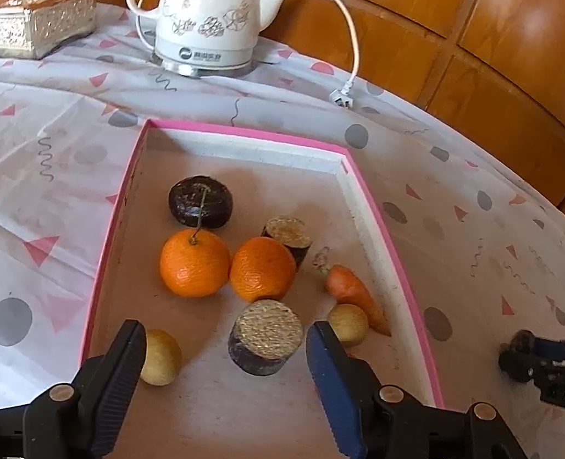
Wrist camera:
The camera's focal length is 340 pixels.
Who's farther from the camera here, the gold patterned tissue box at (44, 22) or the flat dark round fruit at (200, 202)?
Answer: the gold patterned tissue box
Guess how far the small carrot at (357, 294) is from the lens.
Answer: 0.214 metres
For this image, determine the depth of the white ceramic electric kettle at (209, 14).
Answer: 0.360 metres
